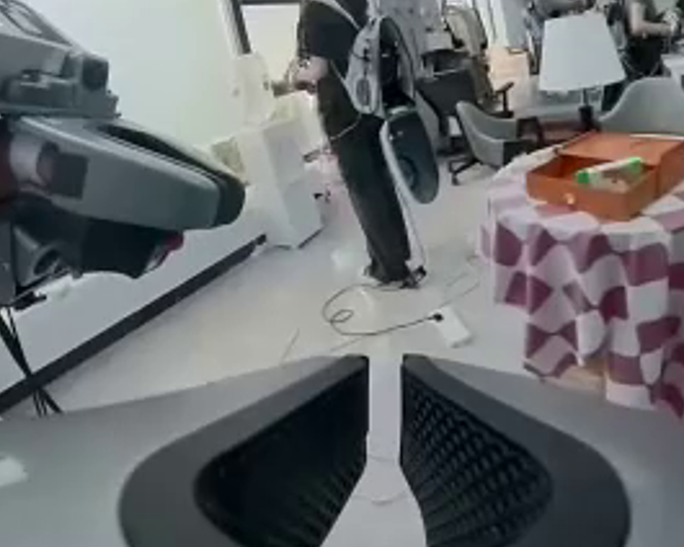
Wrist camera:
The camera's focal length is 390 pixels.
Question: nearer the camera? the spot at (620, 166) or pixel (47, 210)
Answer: pixel (47, 210)

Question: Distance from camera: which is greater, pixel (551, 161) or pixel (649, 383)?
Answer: pixel (551, 161)

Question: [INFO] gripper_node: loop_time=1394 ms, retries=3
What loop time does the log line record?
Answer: 1394 ms

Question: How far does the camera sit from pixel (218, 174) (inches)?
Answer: 7.2 inches

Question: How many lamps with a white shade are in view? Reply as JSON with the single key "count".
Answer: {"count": 1}

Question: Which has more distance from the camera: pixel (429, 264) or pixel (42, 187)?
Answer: pixel (429, 264)

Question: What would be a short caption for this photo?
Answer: A robot gripper's view of a busy indoor workspace

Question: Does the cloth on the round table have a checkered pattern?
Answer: Yes, it does.

